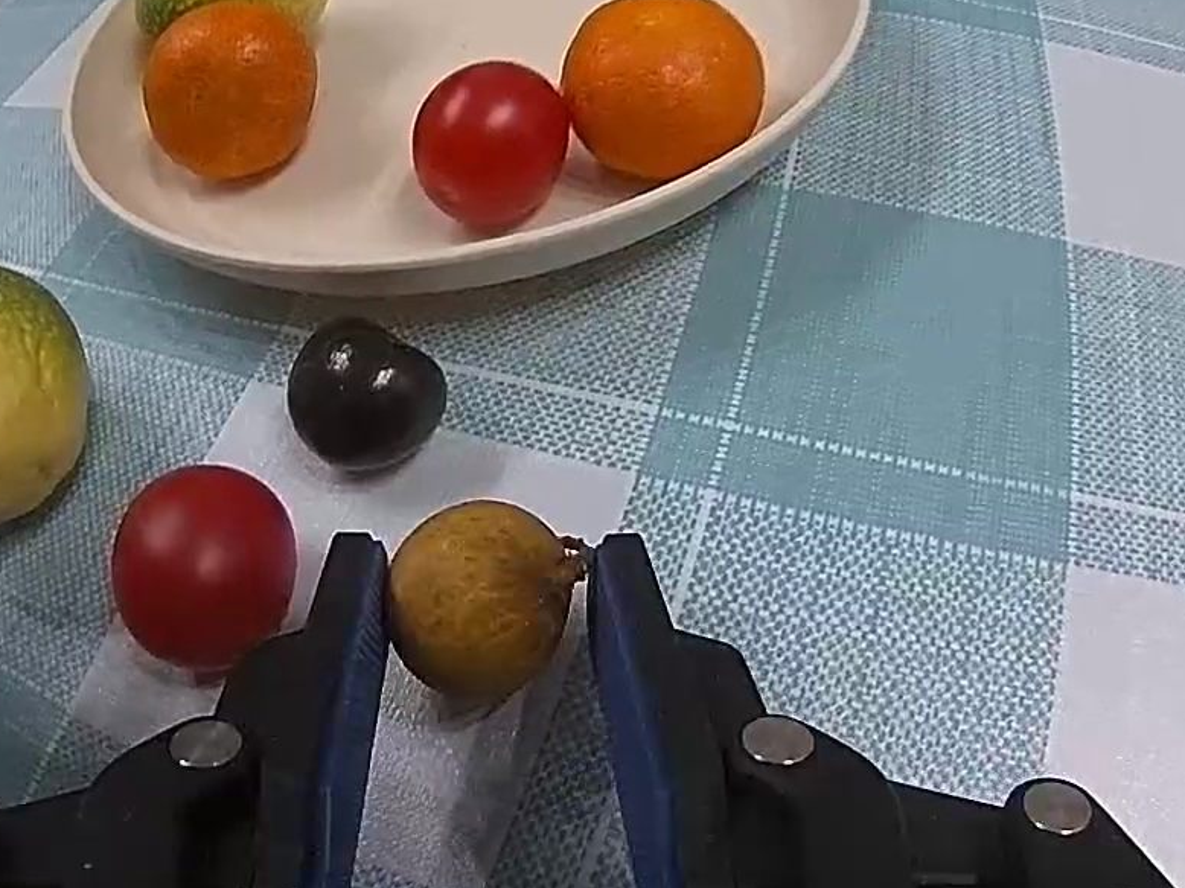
With the gripper opened to 36 mm, will the dark fruit at pixel 367,395 fit between the fingers?
Options: Yes | No
Answer:
Yes
How much distance separates the camera from the red fruit at pixel 207,539?
Options: 221 mm | 127 mm | 383 mm | 74 mm
Answer:
127 mm
